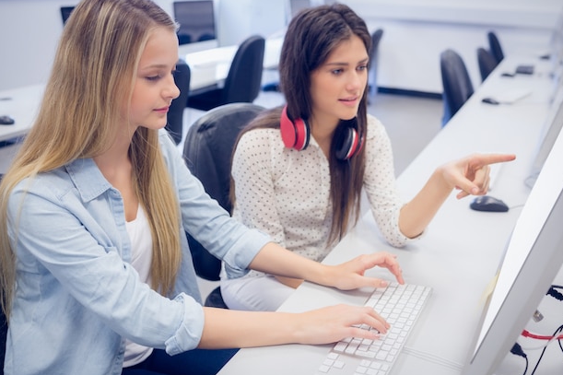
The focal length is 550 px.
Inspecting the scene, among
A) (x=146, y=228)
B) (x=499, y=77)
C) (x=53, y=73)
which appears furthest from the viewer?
(x=499, y=77)

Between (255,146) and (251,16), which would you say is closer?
(255,146)

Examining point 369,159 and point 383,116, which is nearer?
point 369,159

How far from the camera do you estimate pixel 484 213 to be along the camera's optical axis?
1428mm

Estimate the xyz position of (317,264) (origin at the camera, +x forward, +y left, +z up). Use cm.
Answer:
(108, -7, -15)

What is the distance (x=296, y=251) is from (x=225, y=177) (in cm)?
27

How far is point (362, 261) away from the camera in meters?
1.06

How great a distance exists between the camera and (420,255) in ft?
3.92

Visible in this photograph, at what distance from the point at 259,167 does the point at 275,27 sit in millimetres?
4259

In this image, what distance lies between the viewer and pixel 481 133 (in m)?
2.19

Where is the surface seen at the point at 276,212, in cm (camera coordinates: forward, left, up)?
(133, 1, -6)

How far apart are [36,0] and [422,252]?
3.85 metres

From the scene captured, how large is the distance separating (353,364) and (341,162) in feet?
2.09

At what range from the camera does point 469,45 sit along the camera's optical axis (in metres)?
5.42

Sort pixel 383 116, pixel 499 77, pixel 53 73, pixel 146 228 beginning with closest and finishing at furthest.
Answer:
pixel 53 73 → pixel 146 228 → pixel 499 77 → pixel 383 116

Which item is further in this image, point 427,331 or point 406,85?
point 406,85

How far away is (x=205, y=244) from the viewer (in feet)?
3.86

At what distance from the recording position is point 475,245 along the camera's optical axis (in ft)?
4.08

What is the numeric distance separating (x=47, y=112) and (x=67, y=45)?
0.11m

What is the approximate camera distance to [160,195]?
1.06 metres

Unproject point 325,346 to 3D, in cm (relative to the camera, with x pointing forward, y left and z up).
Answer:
(87, -7, -25)

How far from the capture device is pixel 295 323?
878 mm

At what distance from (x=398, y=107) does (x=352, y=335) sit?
185 inches
